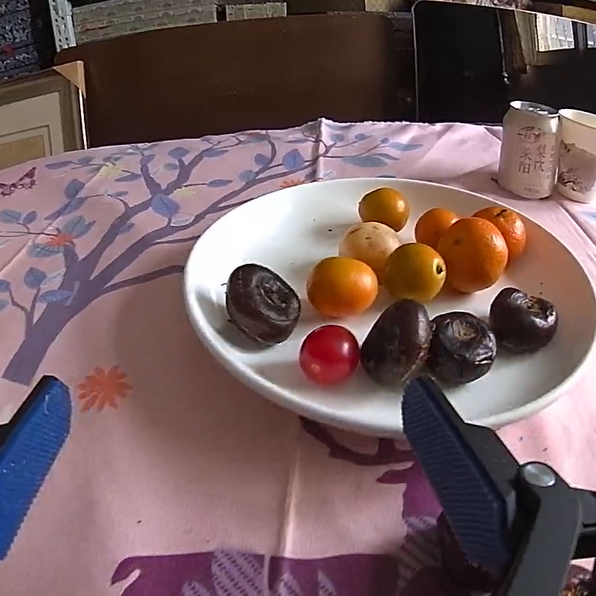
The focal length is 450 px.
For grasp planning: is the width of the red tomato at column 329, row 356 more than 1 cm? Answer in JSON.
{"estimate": true}
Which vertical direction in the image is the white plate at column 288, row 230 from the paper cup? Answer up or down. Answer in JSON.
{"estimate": "down"}
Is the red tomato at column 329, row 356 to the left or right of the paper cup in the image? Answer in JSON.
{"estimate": "left"}
